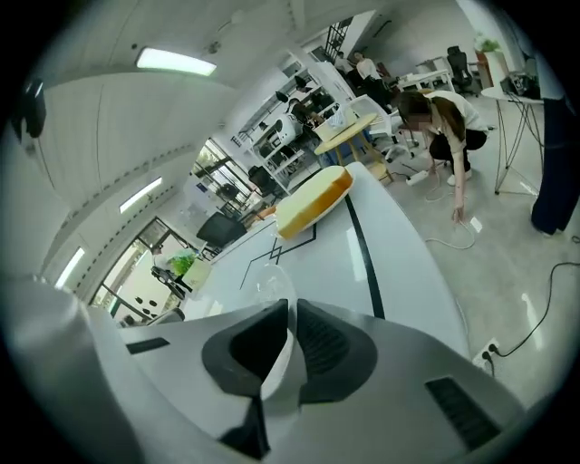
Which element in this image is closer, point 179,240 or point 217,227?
point 217,227

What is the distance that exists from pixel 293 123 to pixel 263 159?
1.507m

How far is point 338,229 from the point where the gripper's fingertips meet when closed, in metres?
0.105

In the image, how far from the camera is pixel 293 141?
1739 mm

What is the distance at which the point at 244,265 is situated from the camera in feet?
0.992

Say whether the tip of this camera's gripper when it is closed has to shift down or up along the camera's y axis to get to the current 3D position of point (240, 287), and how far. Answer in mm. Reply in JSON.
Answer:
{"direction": "down", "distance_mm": 52}

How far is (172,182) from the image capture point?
131.68 inches

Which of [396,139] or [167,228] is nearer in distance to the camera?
[396,139]

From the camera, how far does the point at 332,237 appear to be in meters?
0.165

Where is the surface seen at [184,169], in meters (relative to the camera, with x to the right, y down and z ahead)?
(-3.369, -1.980, 3.337)

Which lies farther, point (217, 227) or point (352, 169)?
point (217, 227)

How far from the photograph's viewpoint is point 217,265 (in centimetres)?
48.9

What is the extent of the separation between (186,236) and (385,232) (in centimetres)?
496.0

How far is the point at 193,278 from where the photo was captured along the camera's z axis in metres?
0.458

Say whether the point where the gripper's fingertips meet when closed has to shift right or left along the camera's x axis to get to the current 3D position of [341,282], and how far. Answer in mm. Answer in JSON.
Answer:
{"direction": "right", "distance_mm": 51}

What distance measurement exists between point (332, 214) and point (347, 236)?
0.184ft

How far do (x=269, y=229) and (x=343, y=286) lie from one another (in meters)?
0.248

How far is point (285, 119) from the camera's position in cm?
151.1

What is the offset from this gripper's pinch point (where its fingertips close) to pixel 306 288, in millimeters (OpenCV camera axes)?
(21, 6, 34)

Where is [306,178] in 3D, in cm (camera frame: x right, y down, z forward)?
(32.7, -134.7, 314.8)

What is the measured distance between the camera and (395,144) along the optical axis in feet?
4.401

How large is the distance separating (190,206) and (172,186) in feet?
3.014

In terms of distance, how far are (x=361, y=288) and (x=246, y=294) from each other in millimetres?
185

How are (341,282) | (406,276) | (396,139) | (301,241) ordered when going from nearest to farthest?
(406,276), (341,282), (301,241), (396,139)

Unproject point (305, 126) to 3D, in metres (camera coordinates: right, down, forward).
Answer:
(0.178, -1.515, 1.628)

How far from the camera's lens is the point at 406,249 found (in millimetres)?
94

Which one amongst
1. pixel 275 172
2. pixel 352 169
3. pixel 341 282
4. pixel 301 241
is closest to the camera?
pixel 341 282
